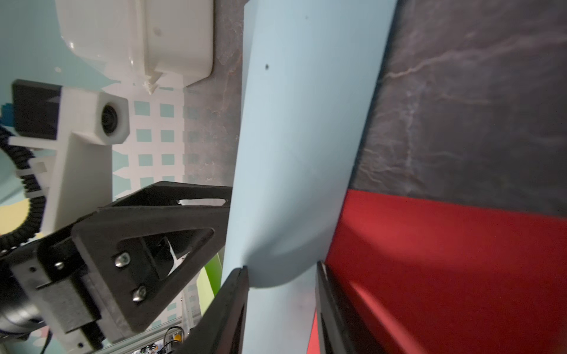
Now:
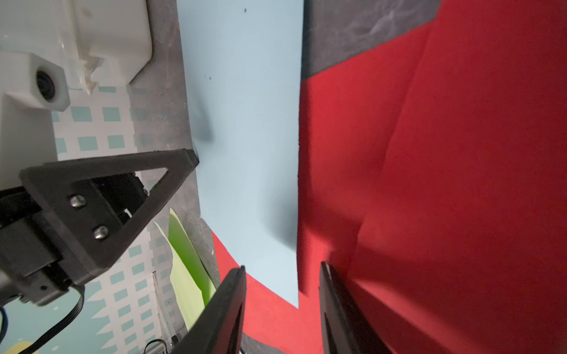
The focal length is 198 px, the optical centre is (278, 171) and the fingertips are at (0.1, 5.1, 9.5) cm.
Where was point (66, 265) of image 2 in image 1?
[103, 324]
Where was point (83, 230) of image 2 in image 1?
[123, 292]
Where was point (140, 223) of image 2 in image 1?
[178, 286]
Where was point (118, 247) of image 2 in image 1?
[153, 311]
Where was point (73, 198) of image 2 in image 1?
[118, 258]
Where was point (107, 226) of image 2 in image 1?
[146, 285]
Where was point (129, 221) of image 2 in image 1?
[168, 282]
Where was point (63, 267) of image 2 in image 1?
[100, 326]
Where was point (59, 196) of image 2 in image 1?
[105, 256]
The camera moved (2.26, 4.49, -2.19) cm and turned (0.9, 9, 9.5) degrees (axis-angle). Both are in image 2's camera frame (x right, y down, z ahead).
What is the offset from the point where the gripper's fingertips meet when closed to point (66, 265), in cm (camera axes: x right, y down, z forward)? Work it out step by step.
In image 1: (103, 324)
Lens distortion: small
Without the rotation = (103, 324) rotated by (-0.9, -9, -9.5) degrees = (71, 390)
Disparity in y = 390 - 265 = 125 px
Pixels from centre = 390 - 171 = 219 px
Depth = (focal length * move down - pixels from centre * move ahead) / disparity = (198 * 4.49 - 219 * (-2.19)) / 125 = (889.02 - (-479.61)) / 125 = 1368.63 / 125 = 10.9 cm
Right of the camera: about -11.7 cm
Down from the camera: about 4.9 cm
Offset = (right, down, depth) - fingertips = (-11.7, 4.9, 10.9) - (0.1, 5.1, 9.5) = (-11.8, -0.2, 1.4) cm
Between the fingers? no
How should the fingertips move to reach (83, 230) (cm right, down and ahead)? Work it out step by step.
In image 1: (123, 292)
Lens distortion: small
Without the rotation = (123, 292) rotated by (-0.9, -9, -9.5) degrees = (91, 345)
Disparity in y = 345 - 230 = 115 px
Pixels from centre = 345 - 171 = 174 px
Depth = (focal length * move down - pixels from centre * move ahead) / disparity = (198 * 4.49 - 174 * (-2.19)) / 115 = (889.02 - (-381.06)) / 115 = 1270.08 / 115 = 11.0 cm
Right of the camera: about -10.9 cm
Down from the camera: about 3.1 cm
Offset = (right, down, depth) - fingertips = (-10.9, 3.1, 11.0) - (0.1, 5.1, 9.5) = (-11.0, -2.0, 1.5) cm
Between the fingers? no
